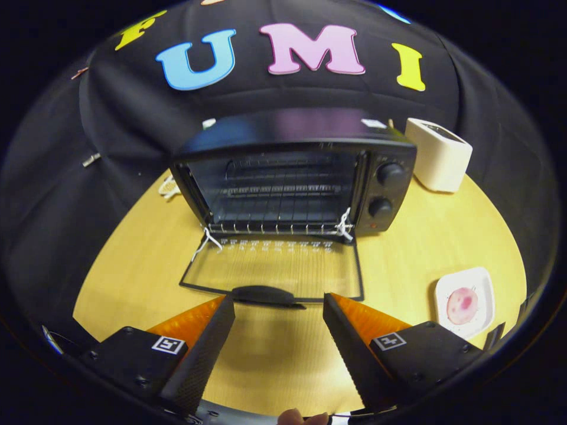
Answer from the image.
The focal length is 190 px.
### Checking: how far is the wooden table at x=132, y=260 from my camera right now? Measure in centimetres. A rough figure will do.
Looks like 37 cm.

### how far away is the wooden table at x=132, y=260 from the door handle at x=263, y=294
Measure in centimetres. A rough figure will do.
Around 37 cm, point to point.

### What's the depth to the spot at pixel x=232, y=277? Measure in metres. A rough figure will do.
Roughly 0.31 m from the viewpoint.

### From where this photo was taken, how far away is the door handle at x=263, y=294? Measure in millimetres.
Looks like 271 mm.

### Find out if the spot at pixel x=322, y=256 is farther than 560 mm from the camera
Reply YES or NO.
NO

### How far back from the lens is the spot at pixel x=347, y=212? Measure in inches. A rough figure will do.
Around 11 in.

